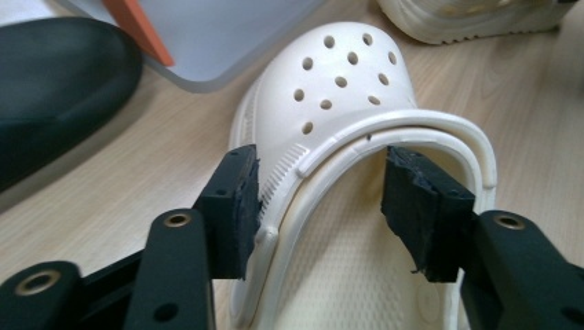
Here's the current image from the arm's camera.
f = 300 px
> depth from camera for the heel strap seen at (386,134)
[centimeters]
9.7 centimeters
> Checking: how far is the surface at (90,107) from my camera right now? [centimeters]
16.9 centimeters
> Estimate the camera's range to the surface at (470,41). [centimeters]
31.2 centimeters
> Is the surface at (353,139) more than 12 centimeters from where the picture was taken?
nope
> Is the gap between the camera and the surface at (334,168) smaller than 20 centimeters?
yep
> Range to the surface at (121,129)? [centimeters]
19.0 centimeters
